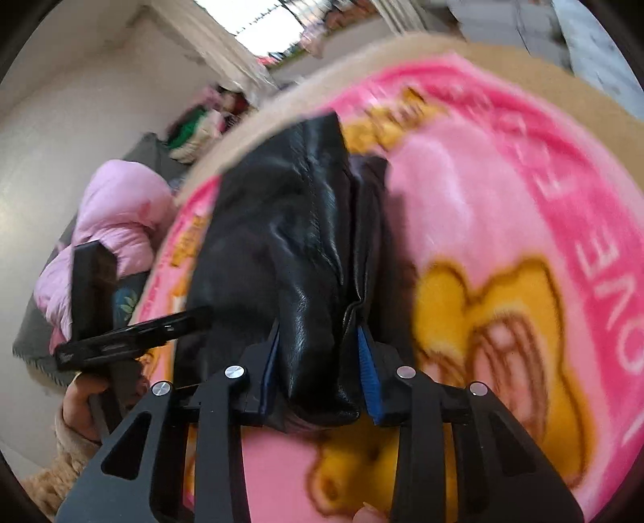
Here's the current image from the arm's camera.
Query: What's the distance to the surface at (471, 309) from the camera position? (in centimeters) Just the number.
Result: 14.2
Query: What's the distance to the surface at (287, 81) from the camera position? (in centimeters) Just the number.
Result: 209.5
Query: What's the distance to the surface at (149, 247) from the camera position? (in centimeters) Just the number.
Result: 87.2
